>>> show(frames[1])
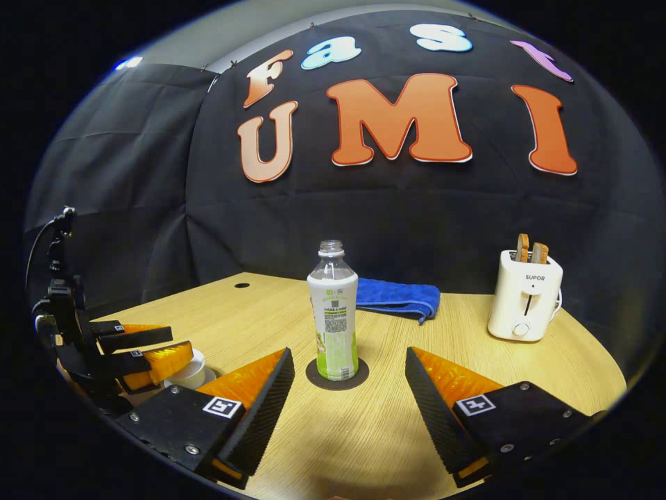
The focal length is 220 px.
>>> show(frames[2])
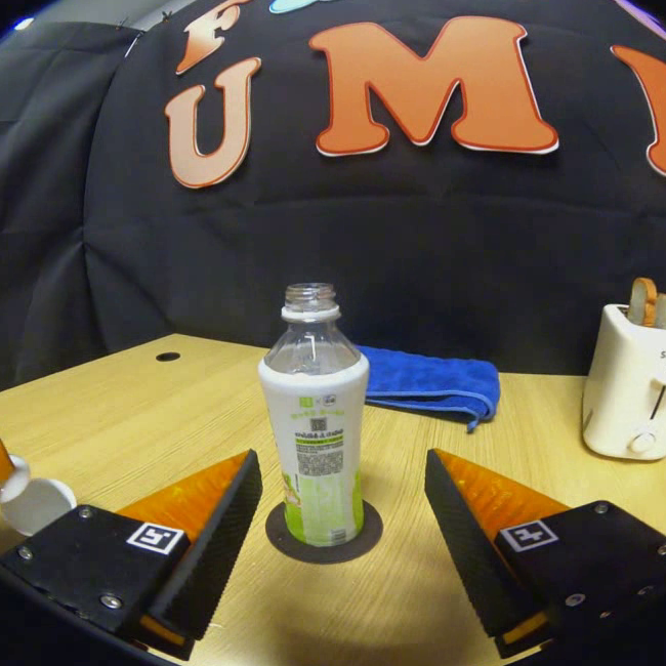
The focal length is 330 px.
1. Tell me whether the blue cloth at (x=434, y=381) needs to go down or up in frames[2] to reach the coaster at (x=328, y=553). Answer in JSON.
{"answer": "down"}
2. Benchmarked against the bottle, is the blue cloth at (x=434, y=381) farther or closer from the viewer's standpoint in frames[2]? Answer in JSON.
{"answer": "farther"}
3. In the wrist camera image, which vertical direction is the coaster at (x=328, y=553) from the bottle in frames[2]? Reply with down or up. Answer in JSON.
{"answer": "down"}
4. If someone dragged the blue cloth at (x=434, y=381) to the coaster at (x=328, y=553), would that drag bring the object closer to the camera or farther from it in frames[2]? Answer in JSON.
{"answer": "closer"}
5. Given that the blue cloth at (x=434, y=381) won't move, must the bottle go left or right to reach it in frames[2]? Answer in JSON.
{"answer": "right"}
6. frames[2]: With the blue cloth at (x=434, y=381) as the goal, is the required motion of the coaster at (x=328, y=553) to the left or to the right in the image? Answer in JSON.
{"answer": "right"}
